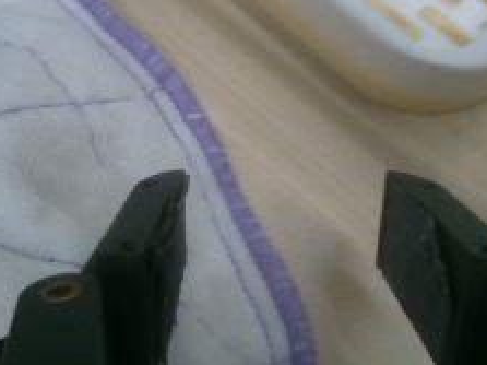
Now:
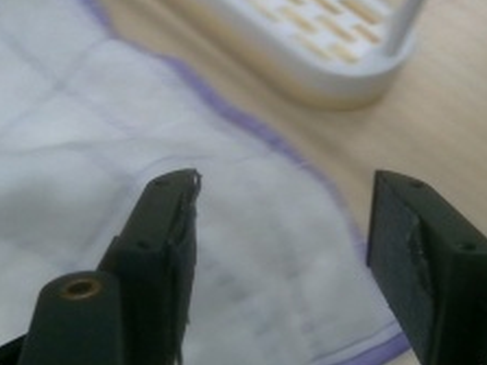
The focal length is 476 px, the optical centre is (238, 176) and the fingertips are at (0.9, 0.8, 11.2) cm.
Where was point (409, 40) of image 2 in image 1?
out of view
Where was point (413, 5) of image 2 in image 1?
out of view
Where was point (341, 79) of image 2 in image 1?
[445, 71]
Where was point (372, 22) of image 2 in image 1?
out of view
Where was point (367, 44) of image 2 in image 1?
[484, 10]
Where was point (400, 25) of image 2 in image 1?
out of view
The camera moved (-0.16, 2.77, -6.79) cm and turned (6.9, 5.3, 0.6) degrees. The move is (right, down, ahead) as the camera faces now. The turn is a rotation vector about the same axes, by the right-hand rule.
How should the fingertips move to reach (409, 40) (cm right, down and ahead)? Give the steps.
Match in image 1: out of view, so can't triangulate
Depth by eye ≈ 20.3 cm
Right of the camera = (x - centre x) * depth / focal length = (409 - 238) * 20.3 / 476 = 7.3 cm
Down from the camera = (y - centre y) * depth / focal length = (40 - 176) * 20.3 / 476 = -5.8 cm
Offset = (right, down, depth) - fingertips = (7.3, -5.8, 20.3) - (0.9, 0.8, 11.2) = (6.4, -6.6, 9.1) cm
Would closing now pinch that exact spot? no
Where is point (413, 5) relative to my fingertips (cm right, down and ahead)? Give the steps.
Match in image 1: out of view, so can't triangulate
Depth by eye ≈ 17.7 cm
Right of the camera = (x - centre x) * depth / focal length = (413 - 238) * 17.7 / 476 = 6.5 cm
Down from the camera = (y - centre y) * depth / focal length = (5 - 176) * 17.7 / 476 = -6.4 cm
Offset = (right, down, depth) - fingertips = (6.5, -6.4, 17.7) - (0.9, 0.8, 11.2) = (5.6, -7.2, 6.5) cm
Would closing now pinch that exact spot? no
